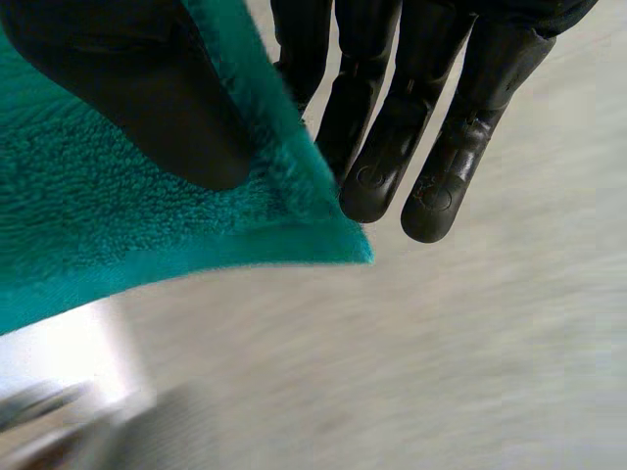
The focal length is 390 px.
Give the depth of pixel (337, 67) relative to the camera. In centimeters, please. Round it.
Close to 53 cm.
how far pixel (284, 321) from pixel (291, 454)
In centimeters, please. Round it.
My estimate is 23 cm.
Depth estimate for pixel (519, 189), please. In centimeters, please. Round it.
Roughly 57 cm.
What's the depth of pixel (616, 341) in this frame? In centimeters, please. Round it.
Maybe 60 cm.
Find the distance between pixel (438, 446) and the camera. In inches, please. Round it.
The camera is 25 in from pixel (438, 446).
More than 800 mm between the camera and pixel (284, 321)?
No
